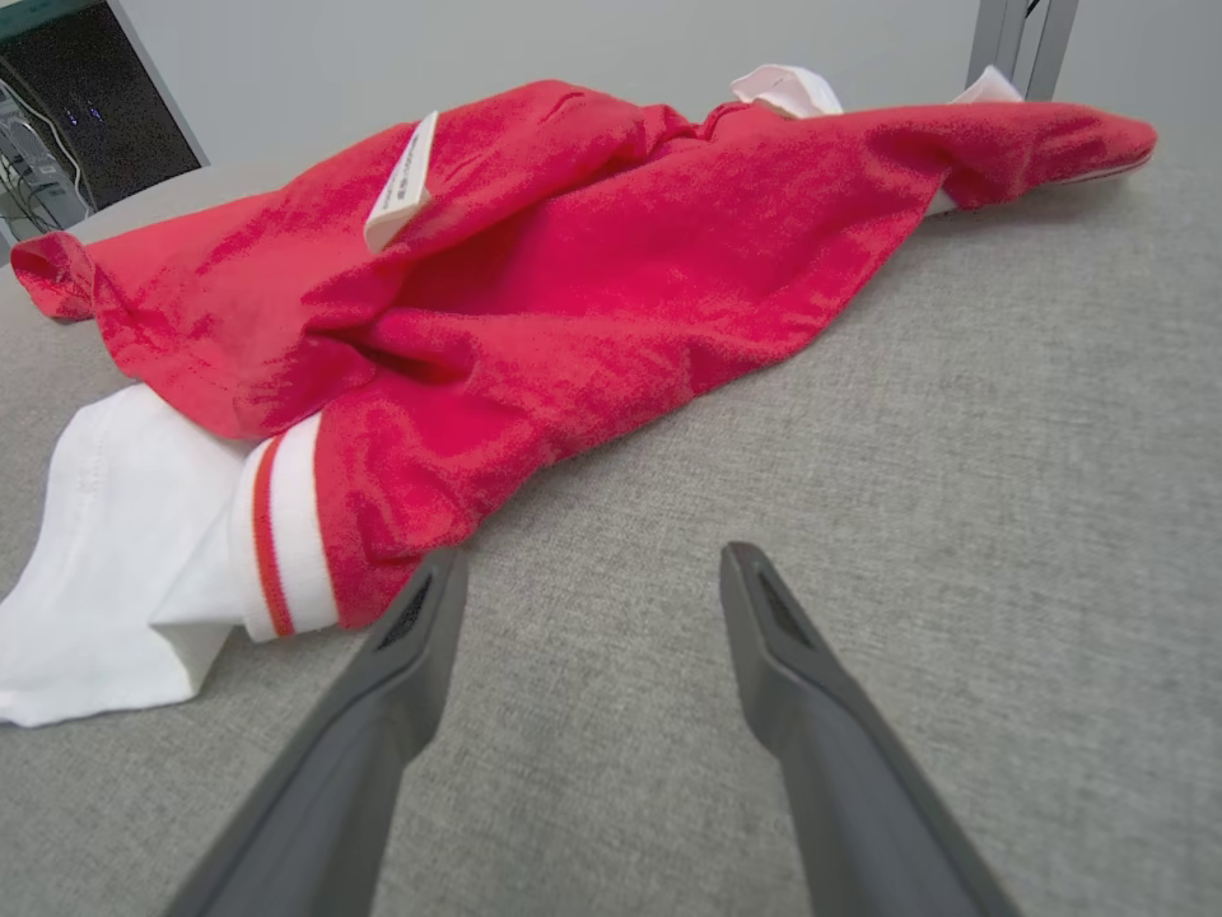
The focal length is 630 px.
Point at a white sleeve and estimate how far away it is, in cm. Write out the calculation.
Position in the image: (141, 562)
Endpoints: (57, 723), (198, 428)
Size in the image = sqrt((198 - 57)^2 + (723 - 428)^2) = 327 px
Physical size ≈ 8.2 cm
Depth = focal length * physical size / size in the image = 630 * 8.2 / 327 = 15.8 cm
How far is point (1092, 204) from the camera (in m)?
0.189
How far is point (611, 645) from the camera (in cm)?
12.1
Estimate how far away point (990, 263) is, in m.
0.175
